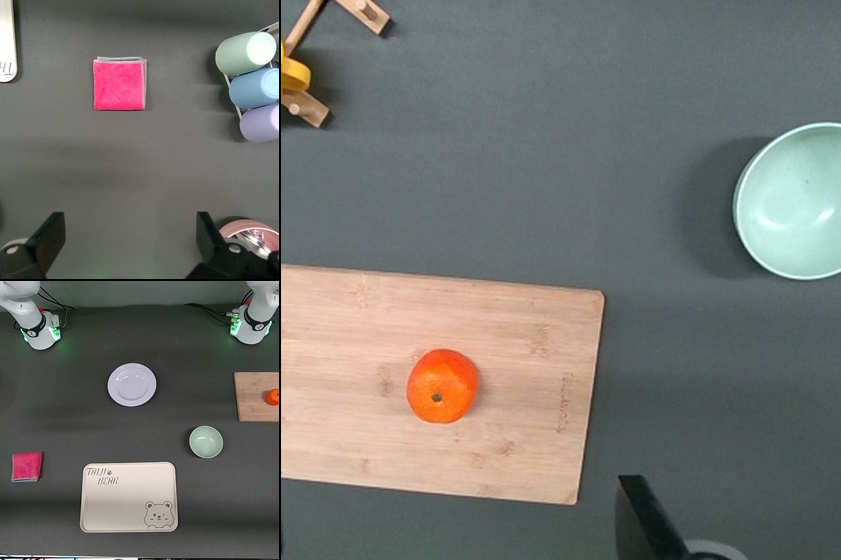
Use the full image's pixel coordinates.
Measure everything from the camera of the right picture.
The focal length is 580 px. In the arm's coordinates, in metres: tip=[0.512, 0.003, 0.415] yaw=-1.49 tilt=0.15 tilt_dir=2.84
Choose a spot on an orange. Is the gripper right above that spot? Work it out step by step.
Orange: at (442, 386)
Where the gripper would land: (500, 261)
Error right in the image ≈ -0.053 m
Error up in the image ≈ -0.104 m
Image right, in the arm's axes = (cos(yaw), sin(yaw)) = (cos(-1.49), sin(-1.49)) = (0.081, -0.997)
Image up, in the arm's axes = (-sin(yaw), cos(yaw)) = (0.997, 0.081)
Move = error right × image right + error up × image up = -0.053 × (0.081, -0.997) + (-0.104) × (0.997, 0.081) = (-0.108, 0.044) m
Target = tip + move = (0.512, 0.003) + (-0.108, 0.044) = (0.404, 0.047) m
Distance to move = √((-0.108)² + 0.044²) = 0.117 m
Lined up (within 0.02 m)? 0.117 ≥ 0.02, so no
